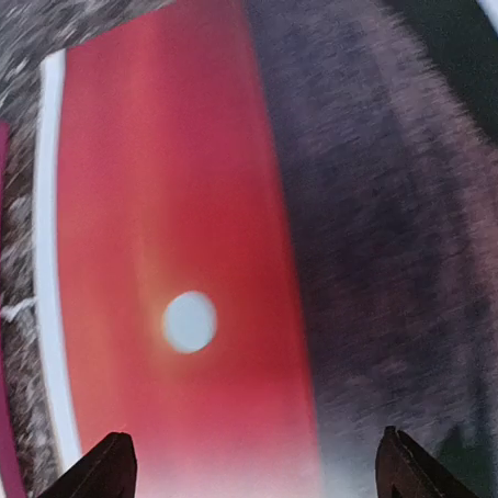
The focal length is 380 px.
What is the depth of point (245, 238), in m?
0.165
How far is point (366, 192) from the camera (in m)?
0.152
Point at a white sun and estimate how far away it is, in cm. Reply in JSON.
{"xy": [189, 320], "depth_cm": 16.8}
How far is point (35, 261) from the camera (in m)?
0.205
